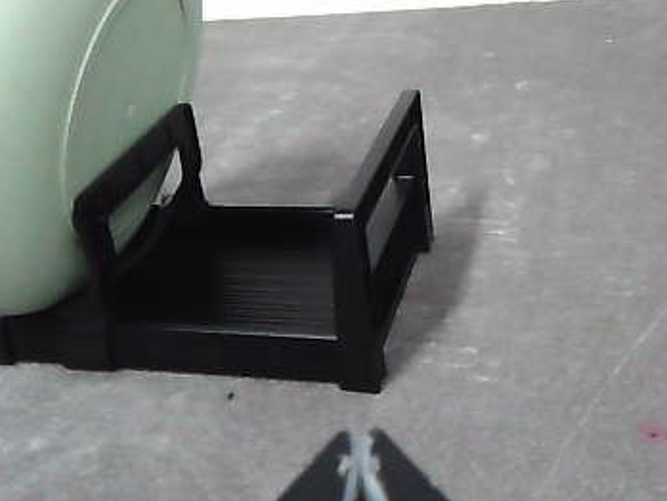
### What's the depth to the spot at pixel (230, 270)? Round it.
The z-distance from the camera to the spot at pixel (230, 270) is 42 cm.

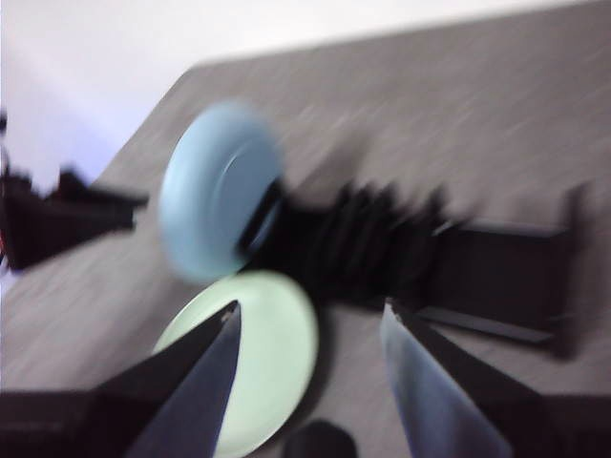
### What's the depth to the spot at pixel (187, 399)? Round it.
The z-distance from the camera to the spot at pixel (187, 399) is 9 cm.

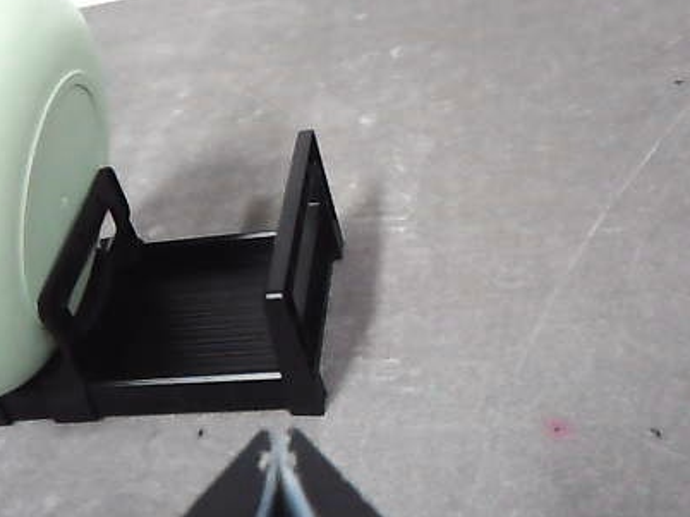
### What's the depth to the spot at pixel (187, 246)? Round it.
The z-distance from the camera to the spot at pixel (187, 246) is 43 cm.

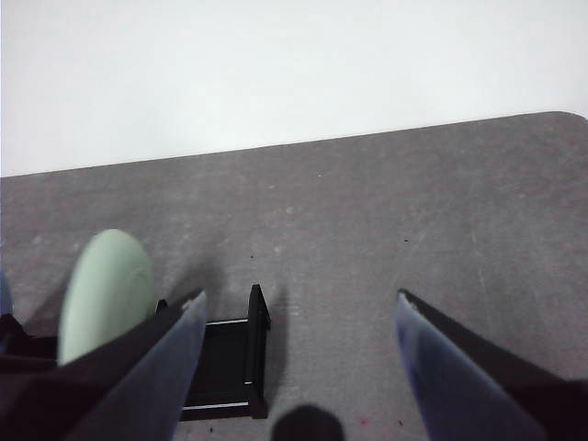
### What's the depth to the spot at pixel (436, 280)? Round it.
The z-distance from the camera to the spot at pixel (436, 280) is 54 cm.

